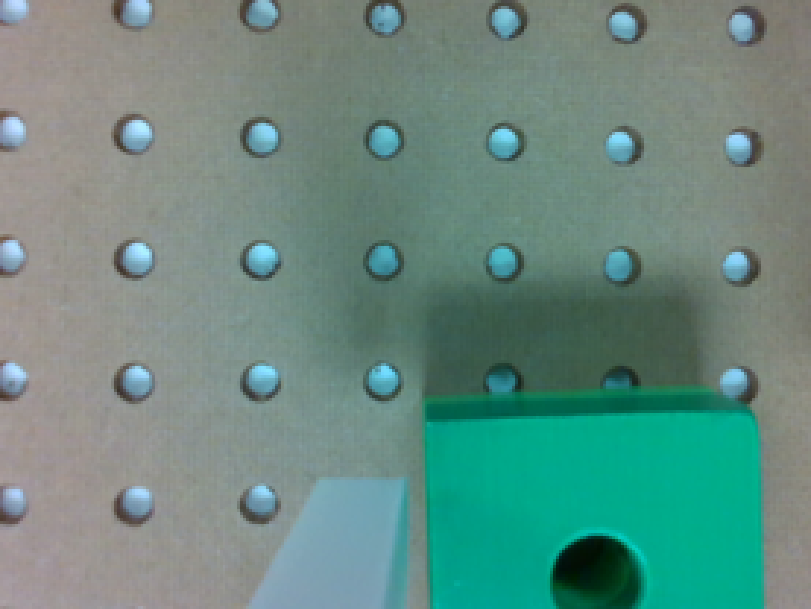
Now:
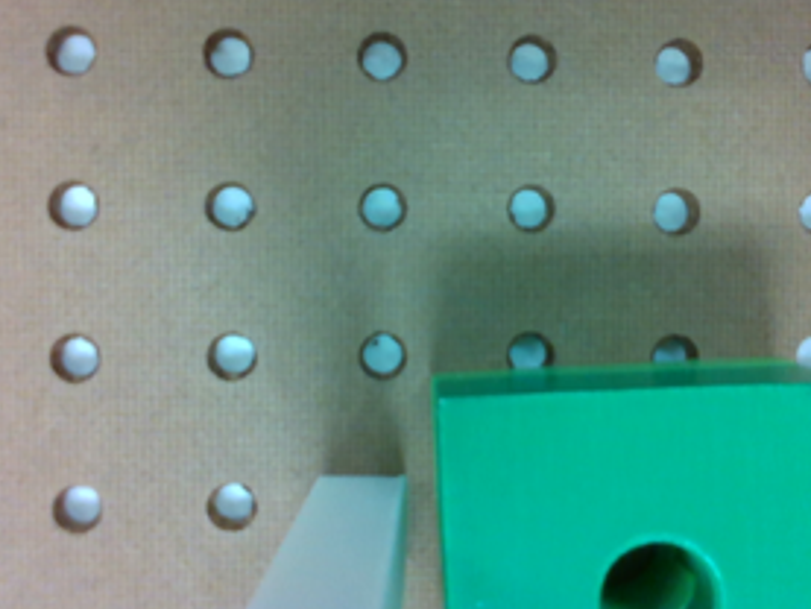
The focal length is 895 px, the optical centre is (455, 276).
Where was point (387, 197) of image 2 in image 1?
[388, 253]
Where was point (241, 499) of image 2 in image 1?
[267, 498]
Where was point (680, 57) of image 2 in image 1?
[626, 139]
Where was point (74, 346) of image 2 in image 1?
[133, 373]
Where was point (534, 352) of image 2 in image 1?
[506, 380]
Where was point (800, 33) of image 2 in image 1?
[723, 121]
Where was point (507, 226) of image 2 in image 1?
[485, 277]
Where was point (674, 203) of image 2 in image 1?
[621, 258]
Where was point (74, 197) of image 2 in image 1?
[135, 252]
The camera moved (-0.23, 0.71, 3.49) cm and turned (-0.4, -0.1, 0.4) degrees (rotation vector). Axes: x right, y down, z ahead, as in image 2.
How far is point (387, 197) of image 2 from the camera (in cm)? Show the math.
Match in image 1: (388, 253)
Lens distortion: small
Without the rotation = (388, 253) rotated by (0.4, 0.1, -0.4) degrees = (389, 247)
Disparity in y = 247 − 197 = 50 px
Pixels from centre = 247 − 276 = -29 px
Depth = (focal length × move down − pixels from centre × move ahead) ÷ disparity = (895 × 0.71 − (-29) × 3.49) ÷ 50 = (635.45 − (-101.21)) ÷ 50 = 736.66 ÷ 50 = 14.7 cm
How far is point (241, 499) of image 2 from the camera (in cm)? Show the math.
Match in image 1: (267, 498)
Lens distortion: small
Without the rotation = (267, 498) rotated by (0.4, 0.1, -0.4) degrees = (270, 493)
Disparity in x = 270 − 241 = 29 px
Pixels from centre = 270 − 455 = -185 px
Depth = (focal length × move right − pixels from centre × move ahead) ÷ disparity = (895 × (-0.23) − (-185) × 3.49) ÷ 29 = (-205.85 − (-645.65)) ÷ 29 = 439.8 ÷ 29 = 15.2 cm
